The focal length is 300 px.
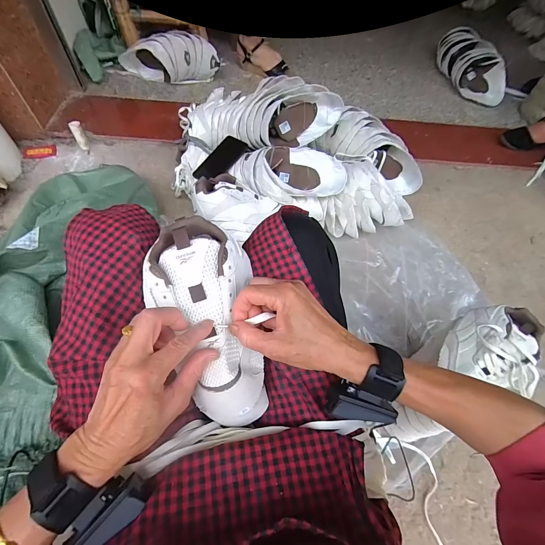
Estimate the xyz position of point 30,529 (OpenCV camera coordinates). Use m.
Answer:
(-0.180, 0.192, 0.223)

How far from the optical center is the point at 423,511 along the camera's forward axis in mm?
618

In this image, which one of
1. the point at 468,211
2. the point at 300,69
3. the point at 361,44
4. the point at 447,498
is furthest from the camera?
the point at 361,44

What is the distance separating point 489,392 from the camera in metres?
0.275

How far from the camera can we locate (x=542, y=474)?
0.242 meters

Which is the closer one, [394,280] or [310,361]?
[310,361]

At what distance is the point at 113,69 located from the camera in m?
1.092

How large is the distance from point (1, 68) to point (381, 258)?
112.7cm

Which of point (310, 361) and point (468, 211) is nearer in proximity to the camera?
point (310, 361)

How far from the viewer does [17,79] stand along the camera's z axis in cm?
82.3

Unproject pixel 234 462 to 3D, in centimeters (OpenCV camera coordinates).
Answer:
(-3.7, 18.5, 29.0)

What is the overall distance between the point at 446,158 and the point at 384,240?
0.412 metres

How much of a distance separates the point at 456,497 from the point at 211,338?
686 mm

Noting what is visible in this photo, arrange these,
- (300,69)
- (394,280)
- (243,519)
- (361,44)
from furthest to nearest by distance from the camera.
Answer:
(361,44)
(300,69)
(394,280)
(243,519)

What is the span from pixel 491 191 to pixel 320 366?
0.996 m

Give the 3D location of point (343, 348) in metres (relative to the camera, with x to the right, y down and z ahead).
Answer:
(0.068, 0.072, 0.284)

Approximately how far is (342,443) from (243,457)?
0.100 meters

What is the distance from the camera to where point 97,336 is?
12.13 inches

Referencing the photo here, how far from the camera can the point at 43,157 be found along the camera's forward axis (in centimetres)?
92.9

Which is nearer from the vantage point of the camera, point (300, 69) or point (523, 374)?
point (523, 374)

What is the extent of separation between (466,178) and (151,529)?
3.712 ft

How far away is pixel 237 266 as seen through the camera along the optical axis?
34.0 cm

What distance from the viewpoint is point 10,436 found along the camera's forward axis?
0.408 m
